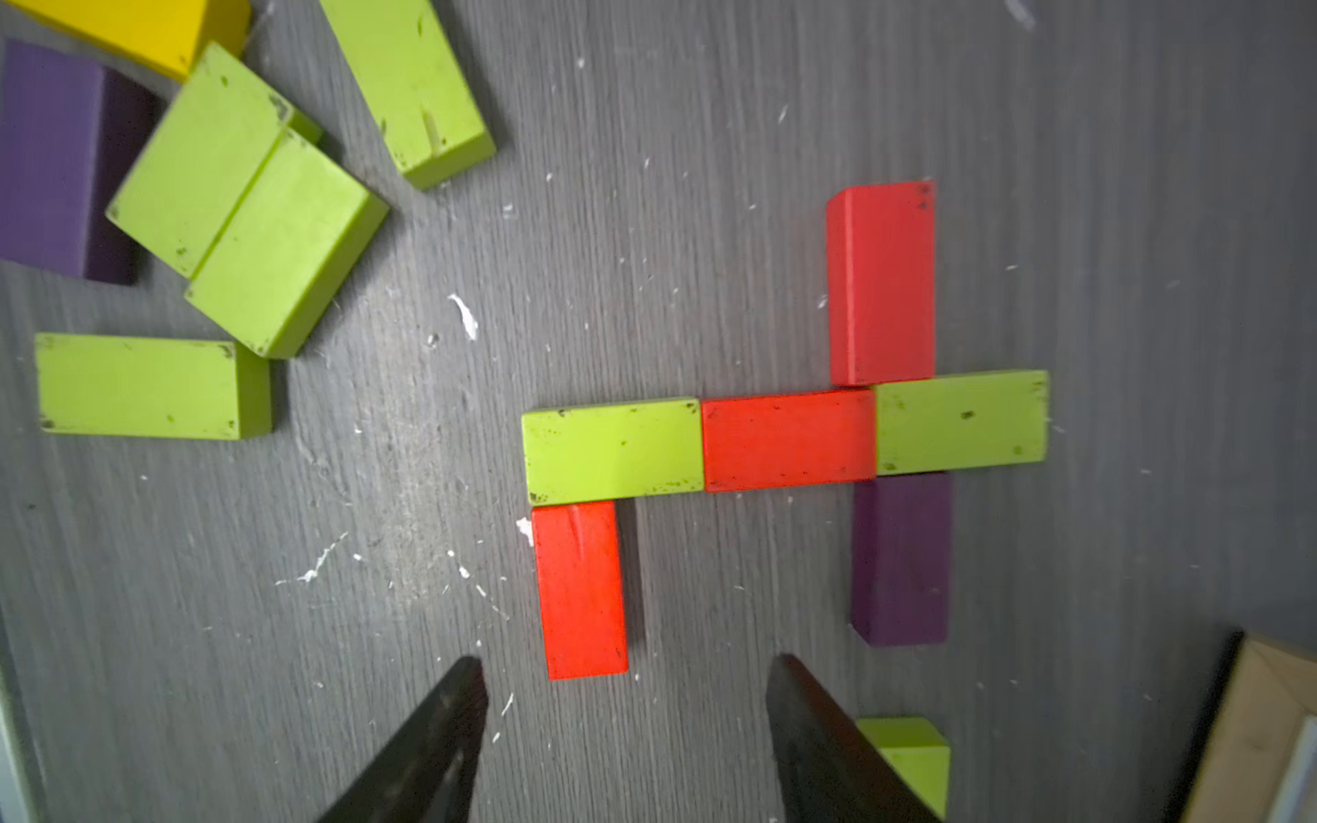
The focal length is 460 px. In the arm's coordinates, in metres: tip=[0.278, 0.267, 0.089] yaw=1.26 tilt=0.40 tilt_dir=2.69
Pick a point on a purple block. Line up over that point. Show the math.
Purple block: at (900, 559)
Spot straight below the gripper: (625, 560)
Error right in the picture ~ 0.094 m
Error up in the picture ~ 0.001 m
Picture right, in the arm's axes = (cos(yaw), sin(yaw)) = (cos(1.26), sin(1.26)) = (0.306, 0.952)
Picture up, in the arm's axes = (-sin(yaw), cos(yaw)) = (-0.952, 0.306)
Move = error right * picture right + error up * picture up = 0.094 * (0.306, 0.952) + 0.001 * (-0.952, 0.306) = (0.028, 0.090) m
Target = tip + move = (0.278, 0.267) + (0.028, 0.090) = (0.306, 0.357) m
Length of the move = sqrt(0.028**2 + 0.090**2) = 0.094 m
Lined up already (within 0.02 m)? 0.094 >= 0.02, so no
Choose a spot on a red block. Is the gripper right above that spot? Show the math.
Red block: at (881, 282)
Spot straight below the gripper: (625, 560)
Error right in the picture ~ 0.082 m
Error up in the picture ~ 0.087 m
Picture right, in the arm's axes = (cos(yaw), sin(yaw)) = (cos(1.26), sin(1.26)) = (0.306, 0.952)
Picture up, in the arm's axes = (-sin(yaw), cos(yaw)) = (-0.952, 0.306)
Move = error right * picture right + error up * picture up = 0.082 * (0.306, 0.952) + 0.087 * (-0.952, 0.306) = (-0.058, 0.105) m
Target = tip + move = (0.278, 0.267) + (-0.058, 0.105) = (0.220, 0.372) m
Length of the move = sqrt((-0.058)**2 + 0.105**2) = 0.120 m
Lined up (within 0.02 m)? 0.120 >= 0.02, so no
